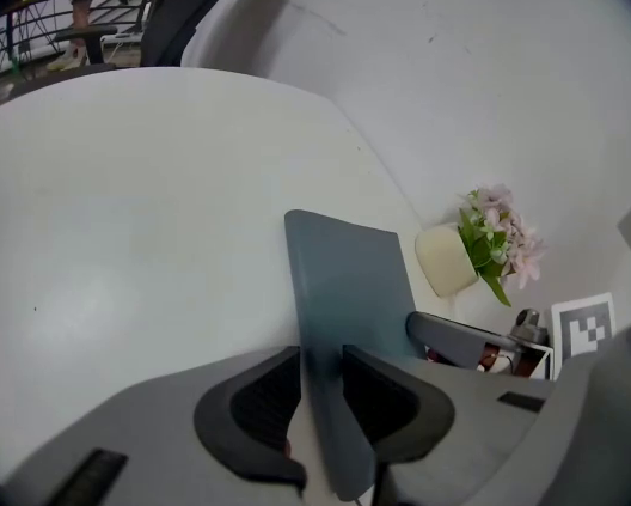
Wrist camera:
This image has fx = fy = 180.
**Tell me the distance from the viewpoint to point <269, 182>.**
It's 14.1 centimeters away.

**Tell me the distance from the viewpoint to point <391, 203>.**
It's 30.1 centimeters away.

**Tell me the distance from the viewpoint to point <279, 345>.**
It's 9.8 centimeters away.

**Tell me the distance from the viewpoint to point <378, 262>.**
It's 15.6 centimeters away.

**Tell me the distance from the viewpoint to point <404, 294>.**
It's 16.0 centimeters away.

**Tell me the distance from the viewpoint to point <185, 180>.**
It's 9.8 centimeters away.

